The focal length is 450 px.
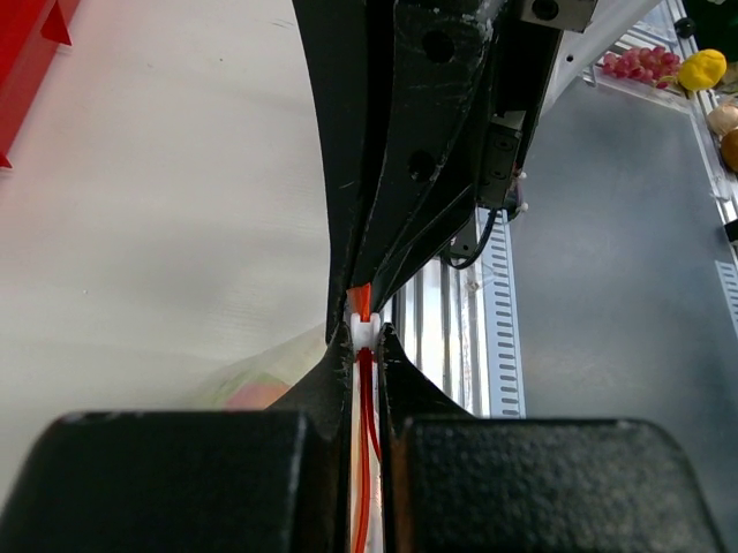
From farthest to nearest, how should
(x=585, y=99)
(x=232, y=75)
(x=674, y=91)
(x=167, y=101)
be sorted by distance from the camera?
(x=674, y=91)
(x=585, y=99)
(x=232, y=75)
(x=167, y=101)

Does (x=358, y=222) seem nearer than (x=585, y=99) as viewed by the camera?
Yes

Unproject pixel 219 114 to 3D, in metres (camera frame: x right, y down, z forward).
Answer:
(-0.157, -0.170, 0.459)

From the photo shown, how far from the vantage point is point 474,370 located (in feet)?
1.451

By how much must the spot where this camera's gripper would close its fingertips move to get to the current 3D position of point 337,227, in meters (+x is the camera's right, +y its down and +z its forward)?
(-0.011, -0.036, 0.008)

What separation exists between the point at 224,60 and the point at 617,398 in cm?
56.4

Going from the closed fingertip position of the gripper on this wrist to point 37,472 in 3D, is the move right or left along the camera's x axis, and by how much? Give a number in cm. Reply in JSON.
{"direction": "left", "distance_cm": 2.2}

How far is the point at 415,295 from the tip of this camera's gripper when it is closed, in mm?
307

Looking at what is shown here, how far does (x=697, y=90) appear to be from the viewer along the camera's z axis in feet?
2.535

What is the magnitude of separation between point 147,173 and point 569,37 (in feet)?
1.248

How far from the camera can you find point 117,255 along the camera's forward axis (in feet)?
1.232

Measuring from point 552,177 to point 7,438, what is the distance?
0.610m

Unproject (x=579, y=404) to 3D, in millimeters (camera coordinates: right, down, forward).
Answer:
(215, 130, 467)

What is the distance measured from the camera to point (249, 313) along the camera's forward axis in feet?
1.288

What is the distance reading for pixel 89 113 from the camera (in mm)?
414

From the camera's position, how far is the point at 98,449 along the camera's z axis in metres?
0.033

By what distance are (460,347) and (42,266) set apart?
0.370m

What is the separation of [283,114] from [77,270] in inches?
9.99

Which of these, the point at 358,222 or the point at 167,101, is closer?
the point at 358,222

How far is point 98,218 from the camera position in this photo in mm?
382

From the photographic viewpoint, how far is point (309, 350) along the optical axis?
0.397 metres

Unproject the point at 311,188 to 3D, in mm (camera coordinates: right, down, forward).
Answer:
(-63, -94, 461)

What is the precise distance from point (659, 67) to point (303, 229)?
663 mm

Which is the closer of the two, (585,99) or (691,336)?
(691,336)

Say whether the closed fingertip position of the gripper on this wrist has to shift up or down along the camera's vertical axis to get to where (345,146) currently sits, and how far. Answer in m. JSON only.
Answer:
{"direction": "up", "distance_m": 0.058}

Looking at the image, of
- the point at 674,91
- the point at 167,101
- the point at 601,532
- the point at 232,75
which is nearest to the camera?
the point at 601,532

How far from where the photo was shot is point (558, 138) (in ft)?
2.027
